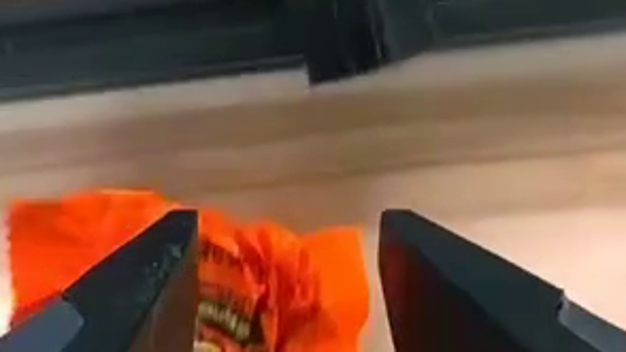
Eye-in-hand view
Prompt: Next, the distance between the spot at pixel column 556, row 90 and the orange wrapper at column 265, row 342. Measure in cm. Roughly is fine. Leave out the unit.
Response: 9

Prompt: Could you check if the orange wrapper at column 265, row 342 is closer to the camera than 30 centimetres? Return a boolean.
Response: True

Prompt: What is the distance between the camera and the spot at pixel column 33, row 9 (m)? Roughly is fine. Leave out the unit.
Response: 0.14

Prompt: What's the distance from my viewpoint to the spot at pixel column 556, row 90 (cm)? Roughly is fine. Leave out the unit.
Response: 16

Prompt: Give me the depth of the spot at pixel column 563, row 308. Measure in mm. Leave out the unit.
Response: 76

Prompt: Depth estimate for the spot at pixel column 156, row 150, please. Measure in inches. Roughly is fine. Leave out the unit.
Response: 6

